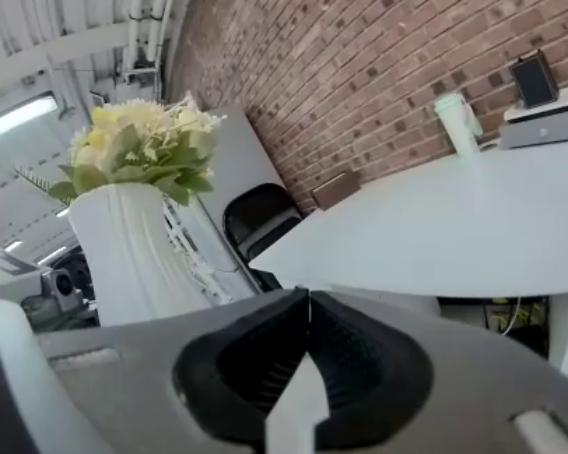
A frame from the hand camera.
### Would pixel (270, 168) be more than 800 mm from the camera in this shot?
Yes

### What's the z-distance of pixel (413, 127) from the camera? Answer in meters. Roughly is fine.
Pixel (413, 127) sits about 0.65 m away.

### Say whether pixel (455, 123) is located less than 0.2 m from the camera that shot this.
No

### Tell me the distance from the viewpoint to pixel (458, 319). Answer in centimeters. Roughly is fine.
80 cm.

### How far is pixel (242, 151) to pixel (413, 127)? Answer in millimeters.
~901 mm

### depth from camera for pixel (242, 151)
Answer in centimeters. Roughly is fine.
The camera is 117 cm from pixel (242, 151).

